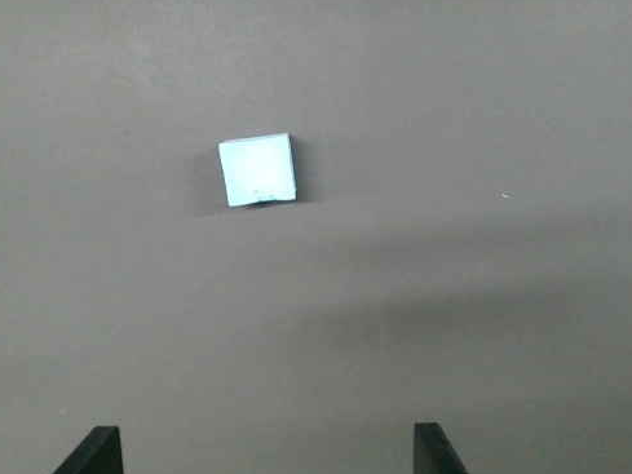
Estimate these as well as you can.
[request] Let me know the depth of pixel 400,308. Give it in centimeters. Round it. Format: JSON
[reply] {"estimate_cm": 55}
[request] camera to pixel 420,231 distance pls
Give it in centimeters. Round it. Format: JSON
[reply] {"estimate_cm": 53}
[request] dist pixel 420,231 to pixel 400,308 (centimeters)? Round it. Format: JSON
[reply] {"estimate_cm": 9}
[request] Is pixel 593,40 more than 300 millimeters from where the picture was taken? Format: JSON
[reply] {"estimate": true}
